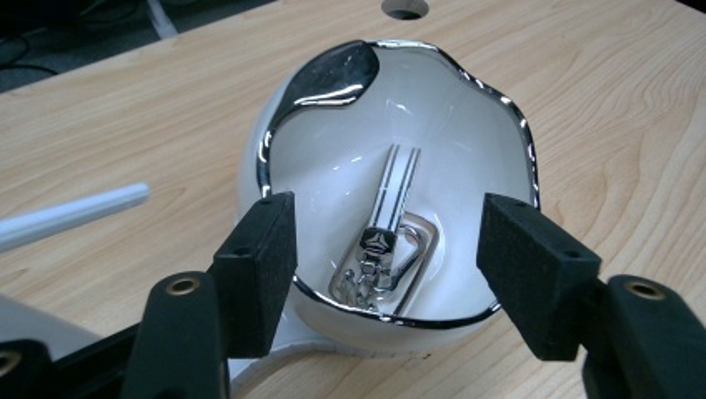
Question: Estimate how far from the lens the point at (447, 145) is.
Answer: 19.5 centimetres

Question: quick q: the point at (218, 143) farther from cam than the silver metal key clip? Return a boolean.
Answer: true

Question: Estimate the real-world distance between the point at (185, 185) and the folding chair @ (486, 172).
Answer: folding chair not found

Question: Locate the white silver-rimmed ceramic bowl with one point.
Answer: (333, 163)

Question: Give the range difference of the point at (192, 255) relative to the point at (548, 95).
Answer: -8.5 centimetres

